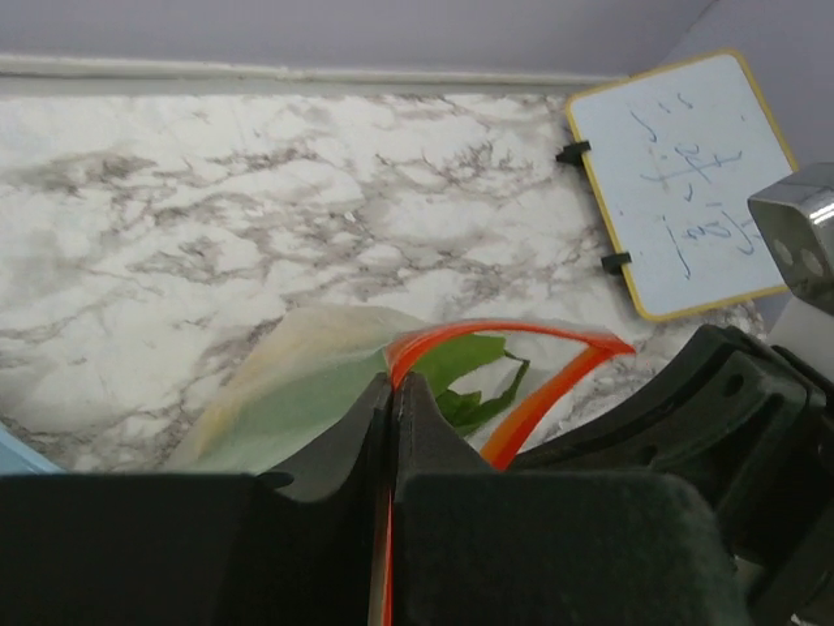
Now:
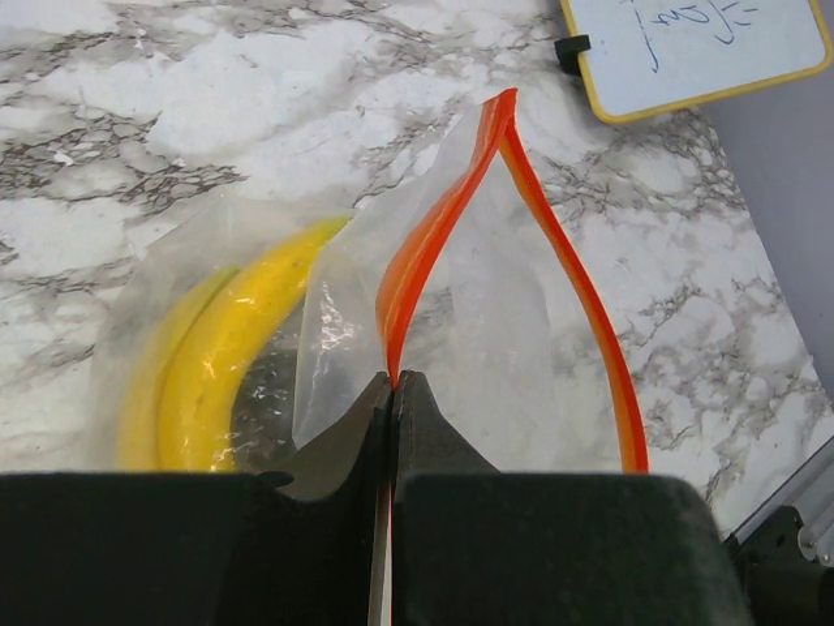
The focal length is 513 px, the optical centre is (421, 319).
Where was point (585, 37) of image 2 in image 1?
[627, 254]
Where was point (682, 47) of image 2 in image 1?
[709, 257]
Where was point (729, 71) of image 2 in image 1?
[751, 277]
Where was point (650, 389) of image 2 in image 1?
hidden
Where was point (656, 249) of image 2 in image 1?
hidden
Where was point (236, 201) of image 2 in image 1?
hidden
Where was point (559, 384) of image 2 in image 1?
hidden
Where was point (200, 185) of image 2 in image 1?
hidden
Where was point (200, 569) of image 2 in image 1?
on the gripper
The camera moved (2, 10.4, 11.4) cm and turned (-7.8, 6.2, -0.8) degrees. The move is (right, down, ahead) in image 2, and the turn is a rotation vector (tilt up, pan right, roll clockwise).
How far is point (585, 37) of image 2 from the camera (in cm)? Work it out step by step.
Same point in image 1: (627, 254)
Lens distortion: small
With the camera's turn undone = (627, 254) rotated by (7.8, -6.2, 0.8) degrees = (571, 188)
Disparity in y = 188 - 37 = 151 px
Pixels from centre = 188 - 319 = -131 px
Depth = (focal length * move down - pixels from centre * move ahead) / disparity = (513 * 10.4 - (-131) * 11.4) / 151 = (5335.2 - (-1493.4)) / 151 = 6828.6 / 151 = 45.2 cm
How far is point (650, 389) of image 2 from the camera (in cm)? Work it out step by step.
Same point in image 1: hidden, so can't triangulate
Depth by eye ~ 43.7 cm
